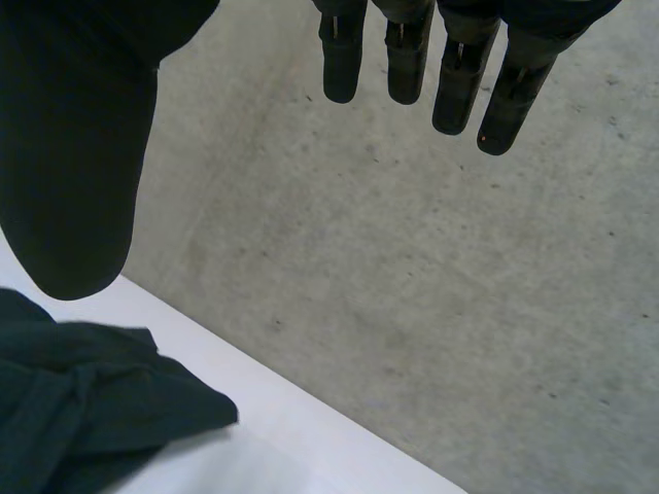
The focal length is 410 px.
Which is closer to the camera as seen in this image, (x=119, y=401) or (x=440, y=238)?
(x=119, y=401)

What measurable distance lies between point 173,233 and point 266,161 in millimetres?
207

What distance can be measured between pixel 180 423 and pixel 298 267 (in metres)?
0.306

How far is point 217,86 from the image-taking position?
2.203ft

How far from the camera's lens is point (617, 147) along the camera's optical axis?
58.0 centimetres

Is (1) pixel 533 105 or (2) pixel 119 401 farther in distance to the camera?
(1) pixel 533 105

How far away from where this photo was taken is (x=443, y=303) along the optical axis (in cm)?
64.1

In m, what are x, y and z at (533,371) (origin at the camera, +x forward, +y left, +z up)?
(0.627, -0.324, -0.198)

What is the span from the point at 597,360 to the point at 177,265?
27.29 inches

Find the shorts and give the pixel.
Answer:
(83, 413)

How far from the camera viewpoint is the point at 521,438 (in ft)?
2.096

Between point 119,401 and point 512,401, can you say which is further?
point 512,401

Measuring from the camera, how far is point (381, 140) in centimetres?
63.6

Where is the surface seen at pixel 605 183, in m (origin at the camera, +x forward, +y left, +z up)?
(0.587, -0.409, 0.088)

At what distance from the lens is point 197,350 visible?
641 mm

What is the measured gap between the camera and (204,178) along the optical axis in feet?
2.257

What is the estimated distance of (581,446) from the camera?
625mm

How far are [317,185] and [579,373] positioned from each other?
0.498 metres
